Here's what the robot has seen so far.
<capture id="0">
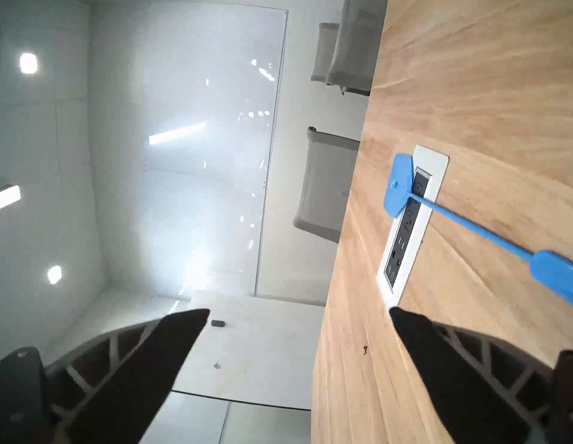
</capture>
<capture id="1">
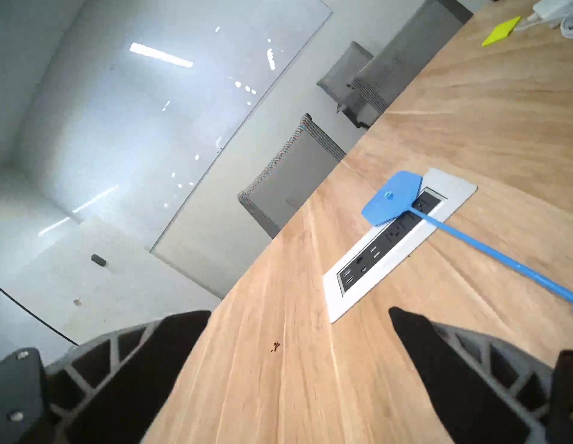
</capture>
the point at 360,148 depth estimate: 82.9cm
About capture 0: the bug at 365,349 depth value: 52.6cm
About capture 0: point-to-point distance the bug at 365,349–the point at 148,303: 333.6cm
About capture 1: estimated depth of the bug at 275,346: 46.6cm
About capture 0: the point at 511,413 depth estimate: 4.9cm
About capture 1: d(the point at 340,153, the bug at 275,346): 73.4cm
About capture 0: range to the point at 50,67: 207.3cm
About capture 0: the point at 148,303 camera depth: 327.3cm
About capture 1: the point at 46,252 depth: 203.0cm
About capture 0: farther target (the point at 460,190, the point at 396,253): The point at 396,253
